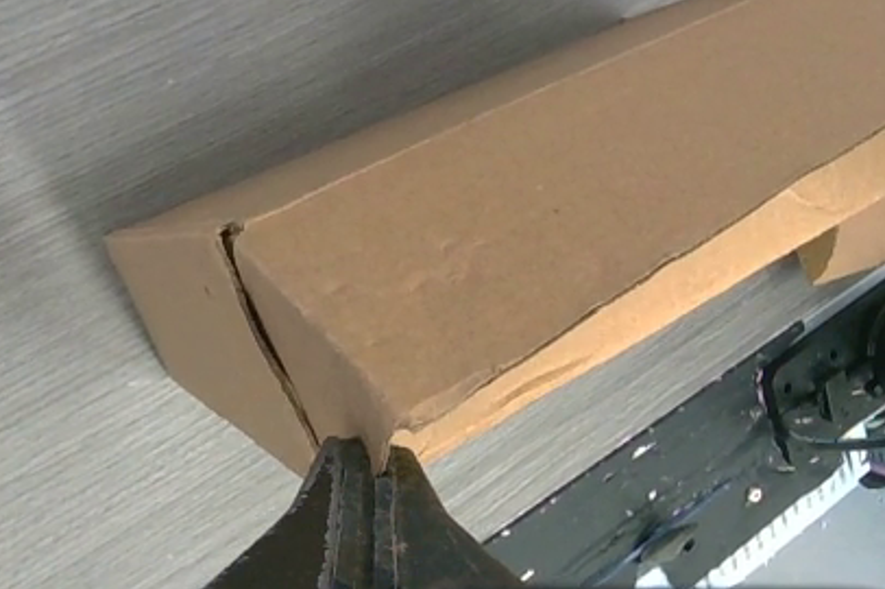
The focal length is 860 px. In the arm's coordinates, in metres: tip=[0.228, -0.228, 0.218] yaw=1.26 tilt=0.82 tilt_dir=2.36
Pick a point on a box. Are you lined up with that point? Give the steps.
Box: pixel (447, 262)
Going straight down, the gripper lands at: (279, 404)
Offset right in the image ≈ 0.019 m
Offset up in the image ≈ 0.033 m
Image right, in the arm's axes = (cos(yaw), sin(yaw)) = (cos(1.26), sin(1.26)) = (0.306, 0.952)
Image up, in the arm's axes = (-sin(yaw), cos(yaw)) = (-0.952, 0.306)
Move = offset right × image right + offset up × image up = 0.019 × (0.306, 0.952) + 0.033 × (-0.952, 0.306) = (-0.026, 0.028) m
Goal = tip + move = (0.228, -0.228) + (-0.026, 0.028) = (0.202, -0.200) m
Length of the move = √((-0.026)² + 0.028²) = 0.038 m
Lined up (within 0.02 m)? 0.038 ≥ 0.02, so no
